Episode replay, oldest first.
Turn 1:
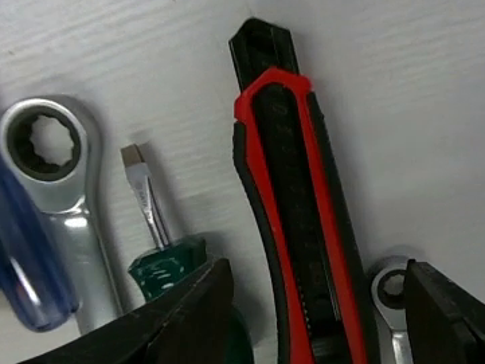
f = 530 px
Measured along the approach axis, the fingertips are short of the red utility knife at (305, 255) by 0.7in.
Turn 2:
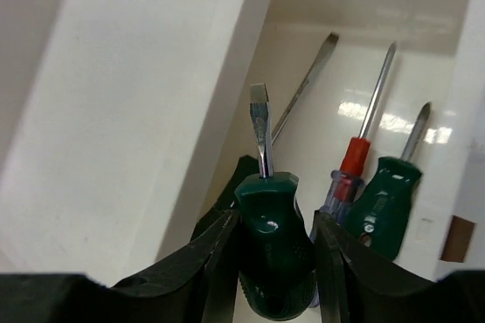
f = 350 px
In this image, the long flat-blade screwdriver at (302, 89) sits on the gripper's right.
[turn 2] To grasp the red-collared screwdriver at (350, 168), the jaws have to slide right.
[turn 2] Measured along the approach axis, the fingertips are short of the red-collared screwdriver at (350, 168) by 1.8in.
